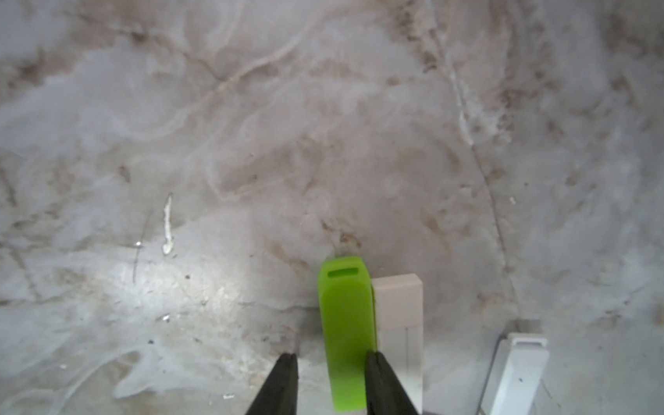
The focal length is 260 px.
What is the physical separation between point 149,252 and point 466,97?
0.115m

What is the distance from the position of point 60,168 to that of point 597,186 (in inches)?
7.16

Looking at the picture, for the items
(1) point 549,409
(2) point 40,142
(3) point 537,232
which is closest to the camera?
(2) point 40,142

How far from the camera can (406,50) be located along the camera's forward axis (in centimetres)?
8.2

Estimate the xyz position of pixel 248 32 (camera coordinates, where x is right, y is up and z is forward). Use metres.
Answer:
(-0.024, 0.046, 0.077)

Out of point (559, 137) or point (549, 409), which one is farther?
point (549, 409)

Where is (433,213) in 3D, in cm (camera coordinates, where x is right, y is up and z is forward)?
(3.6, -0.2, 9.4)

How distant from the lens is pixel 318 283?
3.50 inches

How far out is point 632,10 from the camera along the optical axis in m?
0.085

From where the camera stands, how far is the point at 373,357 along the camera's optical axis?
0.283 feet

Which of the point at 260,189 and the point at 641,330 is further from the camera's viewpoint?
the point at 641,330

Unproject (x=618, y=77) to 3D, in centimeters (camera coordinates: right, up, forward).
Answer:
(9.7, 4.1, 9.0)

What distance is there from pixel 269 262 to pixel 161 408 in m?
0.073

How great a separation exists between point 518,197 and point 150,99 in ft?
0.412

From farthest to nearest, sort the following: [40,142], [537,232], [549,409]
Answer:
[549,409] > [537,232] > [40,142]

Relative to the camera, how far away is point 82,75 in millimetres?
76

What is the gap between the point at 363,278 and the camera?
0.284 ft

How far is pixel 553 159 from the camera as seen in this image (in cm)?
9.4

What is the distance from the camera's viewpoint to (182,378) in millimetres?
99

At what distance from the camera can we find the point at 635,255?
106 mm

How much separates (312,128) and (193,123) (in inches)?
1.42

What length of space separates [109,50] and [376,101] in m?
0.077

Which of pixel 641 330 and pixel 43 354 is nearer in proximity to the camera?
pixel 43 354
